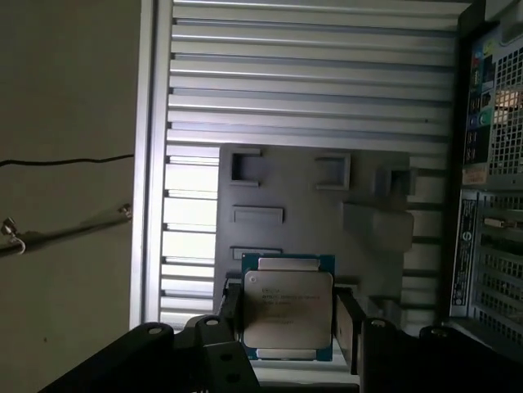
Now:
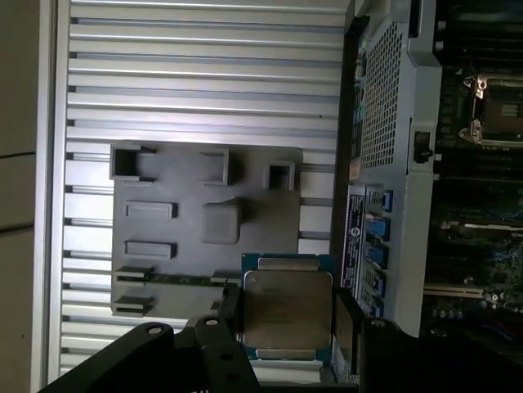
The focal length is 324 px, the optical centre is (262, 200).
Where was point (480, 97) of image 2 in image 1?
out of view
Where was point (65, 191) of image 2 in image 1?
[164, 196]
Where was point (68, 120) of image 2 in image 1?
[167, 123]
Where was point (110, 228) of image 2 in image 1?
[212, 233]
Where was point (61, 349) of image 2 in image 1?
hidden
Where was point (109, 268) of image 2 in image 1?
[211, 275]
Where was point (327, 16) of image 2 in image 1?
[436, 20]
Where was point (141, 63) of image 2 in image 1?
[246, 65]
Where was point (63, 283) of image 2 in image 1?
[161, 290]
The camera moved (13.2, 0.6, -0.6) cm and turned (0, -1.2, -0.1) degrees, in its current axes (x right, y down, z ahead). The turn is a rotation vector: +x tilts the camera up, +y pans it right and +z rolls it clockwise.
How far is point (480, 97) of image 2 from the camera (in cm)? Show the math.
Same point in image 1: out of view, so can't triangulate
Depth ≈ 34.3 cm
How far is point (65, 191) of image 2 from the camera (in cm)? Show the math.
Same point in image 1: (164, 196)
Lens distortion: small
With the camera's turn undone = (164, 196) rotated by (0, 1.2, 0.1) degrees = (171, 196)
Disparity in x = 171 − 65 = 106 px
Pixels from centre = 171 − 262 = -91 px
Depth = (focal length × move right − pixels from centre × move ahead) / disparity = (324 × 13.2 − (-91) × (-0.6)) / 106 = (4276.8 − 54.6) / 106 = 4222.2 / 106 = 39.8 cm
